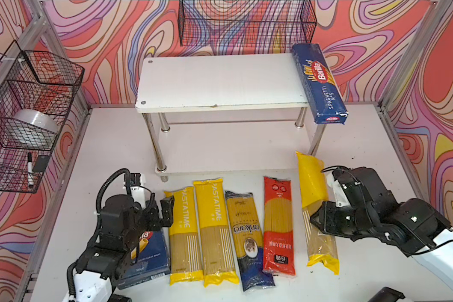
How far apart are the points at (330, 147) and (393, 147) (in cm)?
22.8
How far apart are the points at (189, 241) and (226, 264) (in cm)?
11.9
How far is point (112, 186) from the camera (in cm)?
59.5
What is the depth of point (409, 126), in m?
1.130
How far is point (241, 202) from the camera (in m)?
0.945
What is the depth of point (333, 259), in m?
0.666
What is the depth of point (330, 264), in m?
0.674
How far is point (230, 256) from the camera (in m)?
0.846
